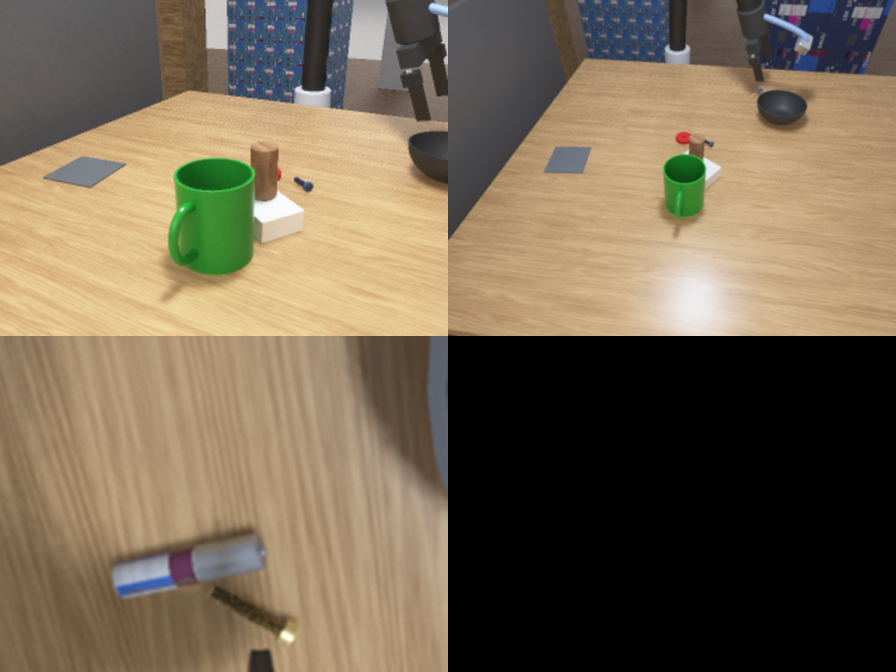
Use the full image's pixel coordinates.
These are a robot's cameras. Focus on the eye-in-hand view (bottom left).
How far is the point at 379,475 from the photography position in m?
0.171

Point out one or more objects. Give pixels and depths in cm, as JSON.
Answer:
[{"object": "battery", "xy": [191, 566], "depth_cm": 17.8}, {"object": "bolt", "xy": [256, 616], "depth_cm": 18.4}]

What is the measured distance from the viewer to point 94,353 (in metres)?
0.174

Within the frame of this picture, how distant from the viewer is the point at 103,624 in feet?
0.664

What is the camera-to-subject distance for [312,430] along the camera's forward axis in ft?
0.558

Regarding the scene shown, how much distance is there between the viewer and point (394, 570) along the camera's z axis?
0.178 metres

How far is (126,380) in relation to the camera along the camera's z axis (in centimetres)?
17.5

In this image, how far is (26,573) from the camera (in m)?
0.202

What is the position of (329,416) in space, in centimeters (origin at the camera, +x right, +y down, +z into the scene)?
(2.6, -2.2, 16.8)

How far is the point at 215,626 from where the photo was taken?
195 mm
